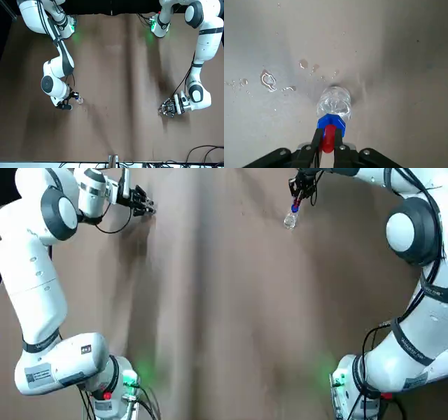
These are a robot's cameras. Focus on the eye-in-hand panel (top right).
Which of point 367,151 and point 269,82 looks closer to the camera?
point 367,151

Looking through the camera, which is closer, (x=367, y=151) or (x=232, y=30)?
(x=367, y=151)

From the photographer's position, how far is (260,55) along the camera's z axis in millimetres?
270

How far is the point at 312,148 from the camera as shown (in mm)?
109

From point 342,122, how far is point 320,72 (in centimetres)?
12.0

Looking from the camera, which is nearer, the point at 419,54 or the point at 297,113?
the point at 419,54

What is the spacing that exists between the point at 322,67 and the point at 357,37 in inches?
3.17

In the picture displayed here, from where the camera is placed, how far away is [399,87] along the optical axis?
0.854 feet

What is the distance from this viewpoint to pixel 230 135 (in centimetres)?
32.4

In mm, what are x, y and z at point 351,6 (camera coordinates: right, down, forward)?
(25, -126, 233)

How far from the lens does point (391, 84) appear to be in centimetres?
26.0

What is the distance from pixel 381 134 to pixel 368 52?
16.5 centimetres

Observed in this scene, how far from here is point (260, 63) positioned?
27.4 cm

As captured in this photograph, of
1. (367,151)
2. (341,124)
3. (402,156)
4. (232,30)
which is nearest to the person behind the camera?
(367,151)

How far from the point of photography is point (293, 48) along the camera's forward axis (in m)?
0.260

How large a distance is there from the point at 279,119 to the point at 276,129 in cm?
2.7

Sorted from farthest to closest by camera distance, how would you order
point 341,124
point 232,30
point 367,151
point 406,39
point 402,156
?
1. point 402,156
2. point 232,30
3. point 406,39
4. point 341,124
5. point 367,151

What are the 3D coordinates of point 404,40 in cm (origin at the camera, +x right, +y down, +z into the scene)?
(11.5, -7.3, 23.9)

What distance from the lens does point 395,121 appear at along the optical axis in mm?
278

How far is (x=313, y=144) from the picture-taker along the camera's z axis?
116 mm

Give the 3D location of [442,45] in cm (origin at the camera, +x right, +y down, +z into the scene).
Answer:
(17.7, -6.4, 23.5)

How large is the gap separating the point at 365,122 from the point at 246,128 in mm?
257

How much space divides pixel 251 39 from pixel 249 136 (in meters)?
0.211
